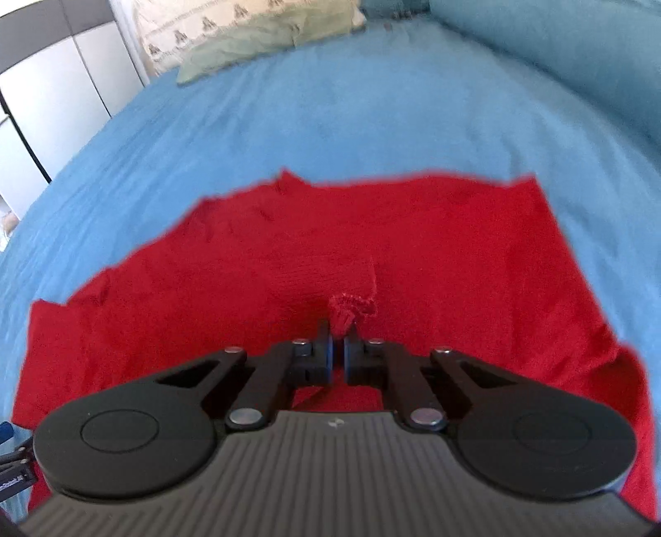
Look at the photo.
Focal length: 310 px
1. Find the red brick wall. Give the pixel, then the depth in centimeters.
I can't find the red brick wall in this picture.
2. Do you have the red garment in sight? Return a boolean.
true
